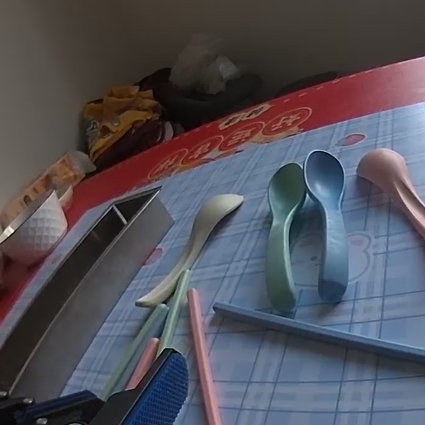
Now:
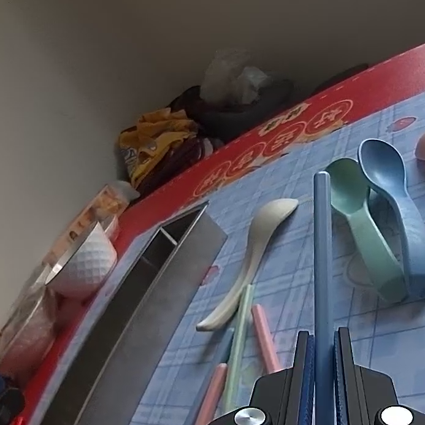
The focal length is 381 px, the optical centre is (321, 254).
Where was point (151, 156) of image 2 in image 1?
[113, 132]
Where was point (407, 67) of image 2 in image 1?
[369, 85]
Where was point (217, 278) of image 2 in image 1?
[159, 259]
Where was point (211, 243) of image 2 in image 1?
[158, 226]
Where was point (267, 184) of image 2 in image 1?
[217, 177]
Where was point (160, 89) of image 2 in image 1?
[133, 67]
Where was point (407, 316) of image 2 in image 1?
[316, 314]
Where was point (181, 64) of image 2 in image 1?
[157, 43]
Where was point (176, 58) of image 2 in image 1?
[154, 37]
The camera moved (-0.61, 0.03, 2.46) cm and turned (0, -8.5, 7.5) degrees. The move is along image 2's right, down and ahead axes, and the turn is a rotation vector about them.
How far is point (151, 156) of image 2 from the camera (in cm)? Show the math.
Match in image 1: (113, 132)
Lens distortion: too large to triangulate
Depth by eye ≈ 94.0 cm
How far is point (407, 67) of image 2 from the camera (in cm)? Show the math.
Match in image 1: (369, 85)
Lens distortion: too large to triangulate
Depth by eye ≈ 44.7 cm
